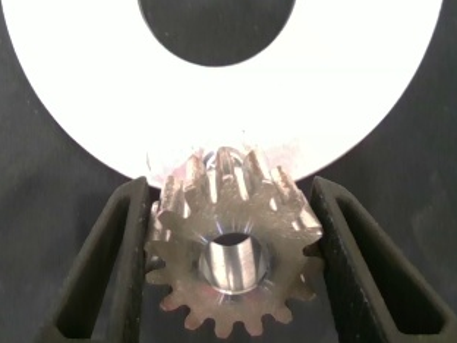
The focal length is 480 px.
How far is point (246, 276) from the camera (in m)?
0.11
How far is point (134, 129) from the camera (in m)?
0.16
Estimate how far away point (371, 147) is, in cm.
16.3
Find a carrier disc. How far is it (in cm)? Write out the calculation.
Pixel: (221, 59)
Edge pixels: (22, 68), (416, 68)
Apparent size = 416 - 22 = 394 px
Physical size: about 12.6 cm
Distance from the camera = focal length * physical size / apparent size = 480 * 12.6 / 394 = 15.4 cm
